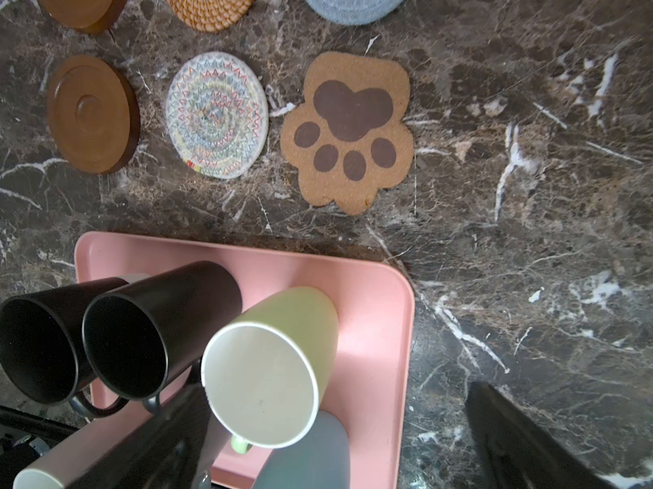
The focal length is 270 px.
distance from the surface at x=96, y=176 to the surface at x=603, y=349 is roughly 20.3 in
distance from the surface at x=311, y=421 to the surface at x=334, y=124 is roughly 8.2 in
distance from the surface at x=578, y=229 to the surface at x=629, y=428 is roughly 6.5 in
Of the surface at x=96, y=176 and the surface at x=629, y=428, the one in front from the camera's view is the surface at x=629, y=428.
